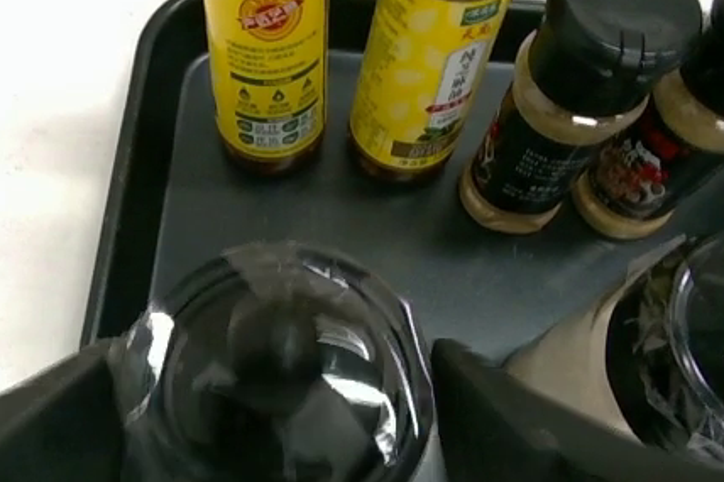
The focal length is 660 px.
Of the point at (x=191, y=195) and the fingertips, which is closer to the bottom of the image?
The fingertips are nearer the bottom of the image than the point at (x=191, y=195).
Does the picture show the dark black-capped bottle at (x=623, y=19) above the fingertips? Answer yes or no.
Yes.
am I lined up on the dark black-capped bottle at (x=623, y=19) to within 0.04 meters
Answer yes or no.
No
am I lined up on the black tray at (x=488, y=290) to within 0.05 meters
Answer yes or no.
No
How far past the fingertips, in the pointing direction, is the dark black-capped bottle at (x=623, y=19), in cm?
Looks like 7.8 centimeters.
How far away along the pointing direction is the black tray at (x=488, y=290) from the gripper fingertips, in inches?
Estimated 3.1 inches.
